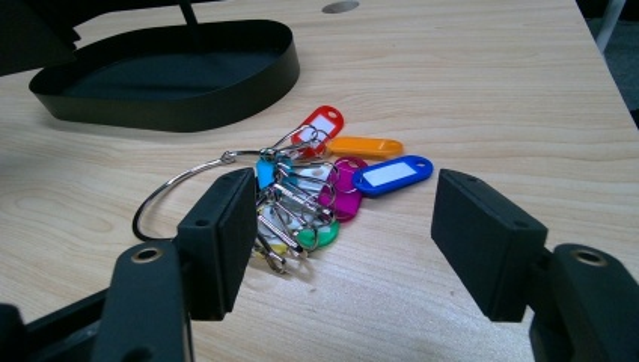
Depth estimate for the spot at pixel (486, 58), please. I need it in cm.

26.3

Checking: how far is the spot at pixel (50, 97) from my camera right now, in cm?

29.5

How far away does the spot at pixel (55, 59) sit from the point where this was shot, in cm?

24.0

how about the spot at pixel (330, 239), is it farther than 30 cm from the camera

Nope

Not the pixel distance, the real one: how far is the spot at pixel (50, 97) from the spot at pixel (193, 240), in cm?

32.6

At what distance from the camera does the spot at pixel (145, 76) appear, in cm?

36.3

